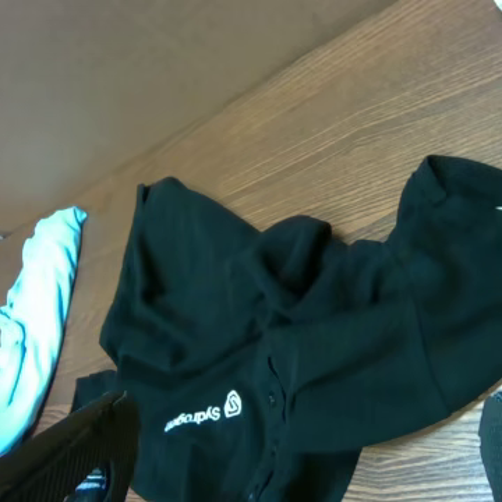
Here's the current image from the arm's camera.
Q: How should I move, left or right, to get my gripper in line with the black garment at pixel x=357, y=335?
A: Right.
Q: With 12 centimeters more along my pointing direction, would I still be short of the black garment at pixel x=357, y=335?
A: Yes.
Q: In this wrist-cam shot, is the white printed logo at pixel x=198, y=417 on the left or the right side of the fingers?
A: Left.
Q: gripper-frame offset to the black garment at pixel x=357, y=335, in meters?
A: 0.032 meters right, 0.106 meters down and 0.179 meters forward.
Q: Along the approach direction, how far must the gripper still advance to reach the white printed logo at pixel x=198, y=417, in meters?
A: Approx. 0.238 meters.
